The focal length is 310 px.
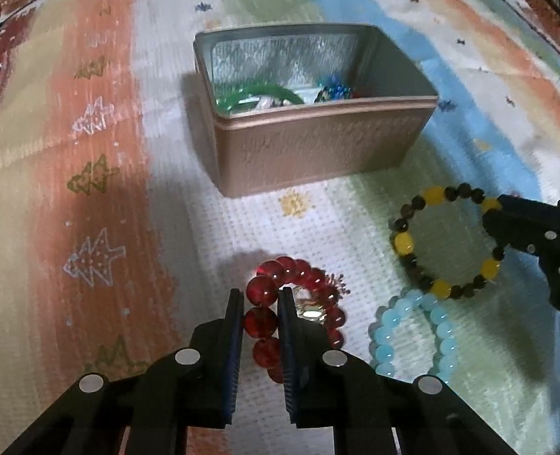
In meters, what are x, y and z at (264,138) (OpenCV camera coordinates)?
(-0.008, -0.045, 0.153)

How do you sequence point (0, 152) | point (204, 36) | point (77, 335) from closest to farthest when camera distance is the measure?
point (77, 335), point (204, 36), point (0, 152)

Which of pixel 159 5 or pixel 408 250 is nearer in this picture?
pixel 408 250

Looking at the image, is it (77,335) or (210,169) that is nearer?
(77,335)

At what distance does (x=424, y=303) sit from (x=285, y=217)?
10.6 centimetres

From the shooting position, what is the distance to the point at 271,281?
0.127 metres

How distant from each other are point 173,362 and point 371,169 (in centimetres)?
18.7

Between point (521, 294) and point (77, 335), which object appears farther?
point (521, 294)

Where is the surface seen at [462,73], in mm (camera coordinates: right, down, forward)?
(224, -183, 296)

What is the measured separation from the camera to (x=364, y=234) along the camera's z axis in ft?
0.648

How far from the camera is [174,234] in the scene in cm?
18.0

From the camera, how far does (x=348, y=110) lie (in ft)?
0.500

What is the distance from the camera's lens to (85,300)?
153mm

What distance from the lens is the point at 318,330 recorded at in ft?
0.305

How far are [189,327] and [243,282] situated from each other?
1.57 inches

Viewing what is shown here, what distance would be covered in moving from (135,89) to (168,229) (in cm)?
14.4

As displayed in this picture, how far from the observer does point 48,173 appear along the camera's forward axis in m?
0.190

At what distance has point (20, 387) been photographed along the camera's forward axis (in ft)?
0.399

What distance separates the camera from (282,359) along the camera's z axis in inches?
3.50

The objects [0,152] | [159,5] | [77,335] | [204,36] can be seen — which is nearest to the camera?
[77,335]

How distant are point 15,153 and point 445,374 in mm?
373

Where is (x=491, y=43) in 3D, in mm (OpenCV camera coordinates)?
(359, -301, 360)

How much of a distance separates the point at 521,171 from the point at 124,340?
344 millimetres
